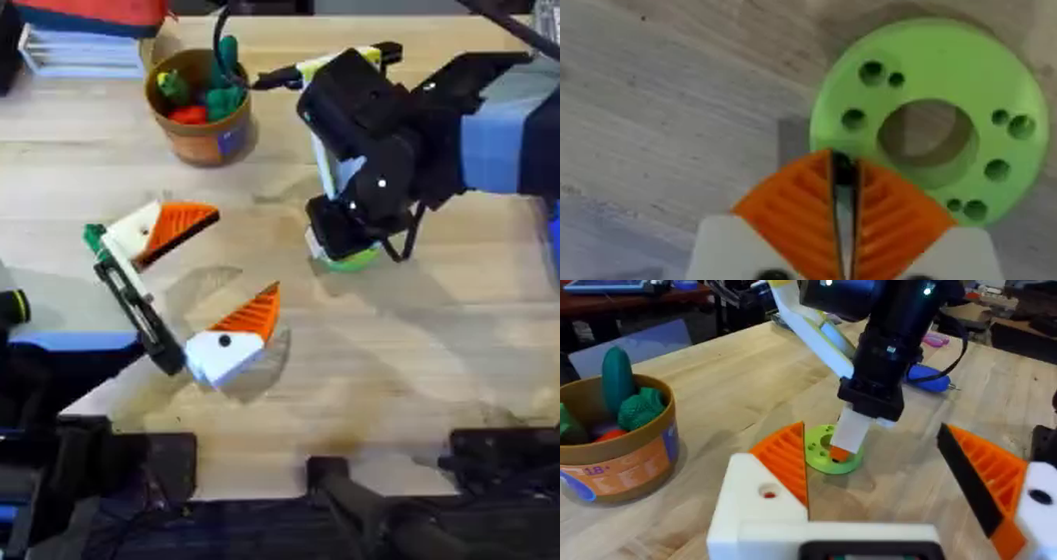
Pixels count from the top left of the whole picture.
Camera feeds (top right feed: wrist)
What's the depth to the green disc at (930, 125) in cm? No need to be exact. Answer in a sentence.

Along the camera's viewing axis, the green disc at (930, 125) is 21 centimeters out.

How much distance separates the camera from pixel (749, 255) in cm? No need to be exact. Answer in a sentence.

The z-distance from the camera to pixel (749, 255) is 15 centimeters.

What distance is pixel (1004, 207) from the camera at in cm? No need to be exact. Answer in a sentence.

Measured from the camera, pixel (1004, 207) is 20 centimeters away.

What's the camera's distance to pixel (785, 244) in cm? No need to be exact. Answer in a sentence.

The estimated depth of pixel (785, 244) from the camera is 16 centimeters.

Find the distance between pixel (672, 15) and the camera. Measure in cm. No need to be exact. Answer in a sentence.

The camera sees pixel (672, 15) at a depth of 21 centimeters.

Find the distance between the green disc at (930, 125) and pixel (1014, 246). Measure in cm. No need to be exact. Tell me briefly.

Straight-line distance, the green disc at (930, 125) to pixel (1014, 246): 7 centimeters.

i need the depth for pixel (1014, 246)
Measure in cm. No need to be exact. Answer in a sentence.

The camera is separated from pixel (1014, 246) by 23 centimeters.

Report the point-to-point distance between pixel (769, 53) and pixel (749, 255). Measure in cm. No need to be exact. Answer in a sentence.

Pixel (769, 53) and pixel (749, 255) sit about 9 centimeters from each other.

